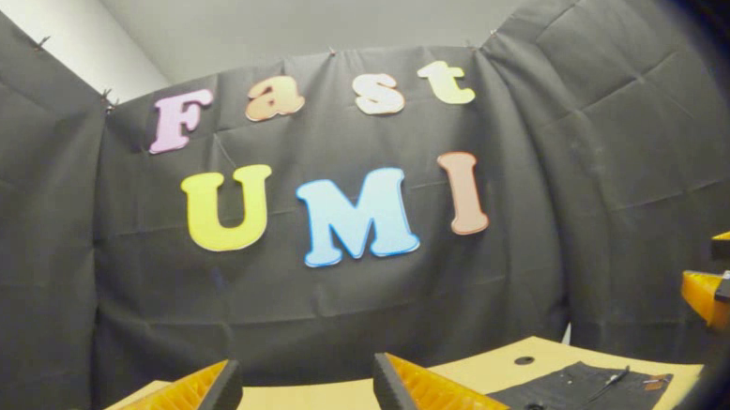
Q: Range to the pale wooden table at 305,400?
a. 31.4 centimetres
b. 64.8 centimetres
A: b
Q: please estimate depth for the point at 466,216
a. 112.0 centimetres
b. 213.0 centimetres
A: a
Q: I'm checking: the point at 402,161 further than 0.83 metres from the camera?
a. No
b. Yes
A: b
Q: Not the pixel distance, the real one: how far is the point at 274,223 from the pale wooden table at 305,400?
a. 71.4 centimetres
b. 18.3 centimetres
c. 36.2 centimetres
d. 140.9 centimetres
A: a
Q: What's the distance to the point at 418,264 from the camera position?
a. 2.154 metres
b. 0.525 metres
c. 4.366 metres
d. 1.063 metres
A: d
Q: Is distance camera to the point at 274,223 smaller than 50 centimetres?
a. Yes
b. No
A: b
